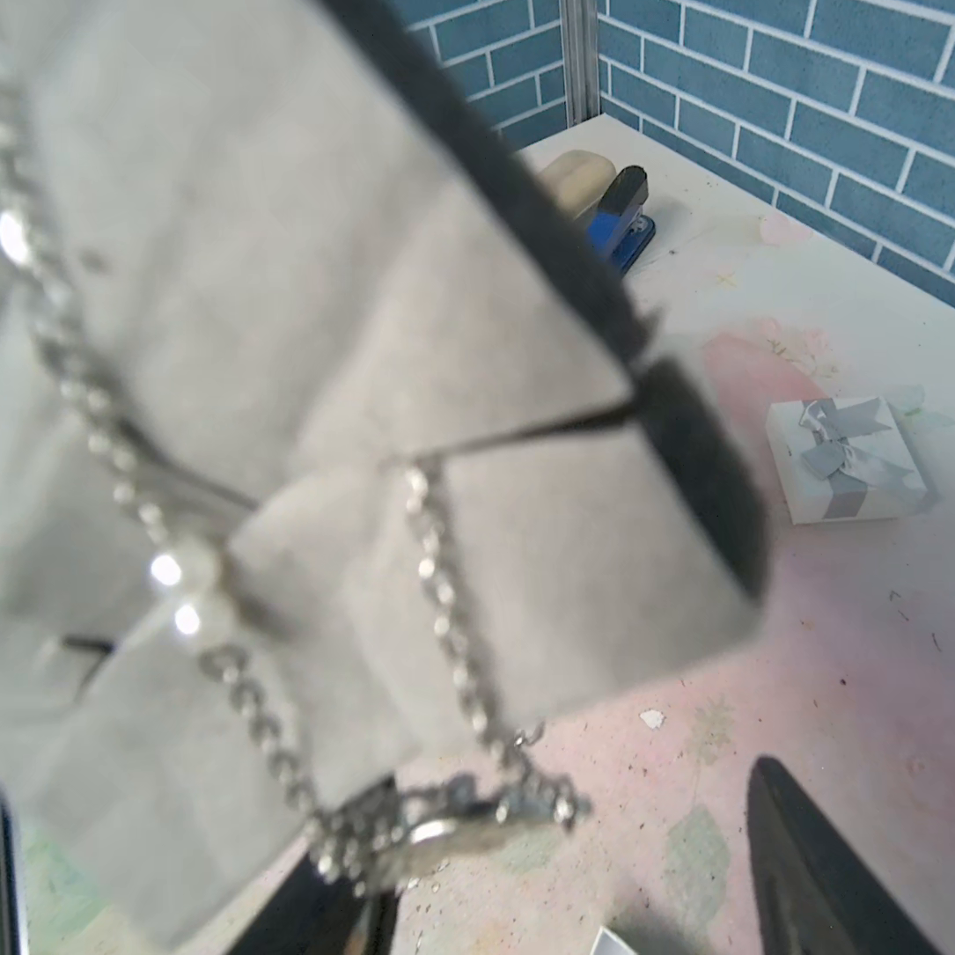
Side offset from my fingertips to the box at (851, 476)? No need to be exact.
Right 18 centimeters.

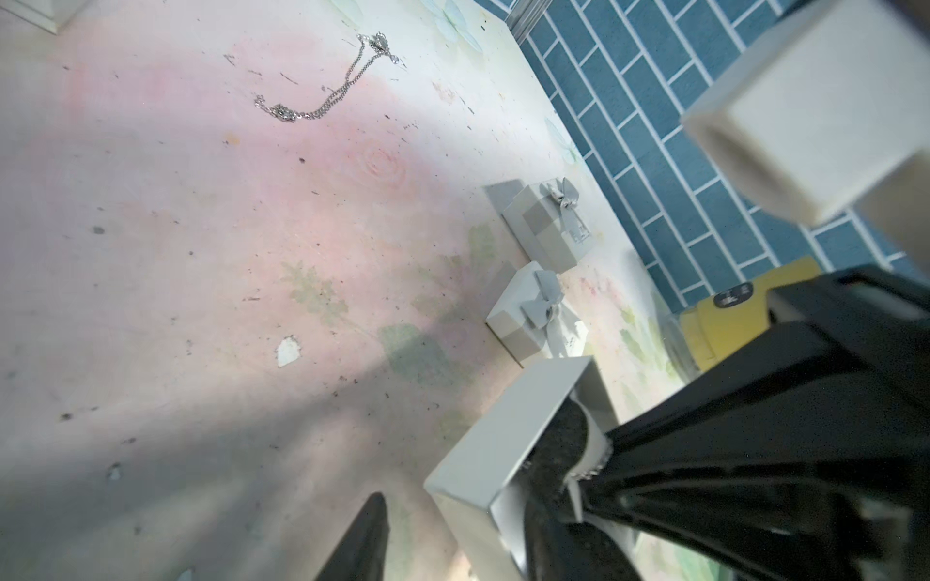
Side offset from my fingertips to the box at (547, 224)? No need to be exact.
Right 8 centimeters.

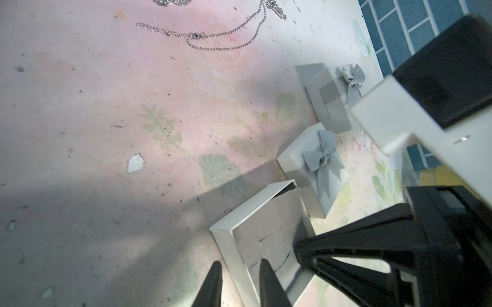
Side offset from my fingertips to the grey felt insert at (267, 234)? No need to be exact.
Right 2 centimeters.

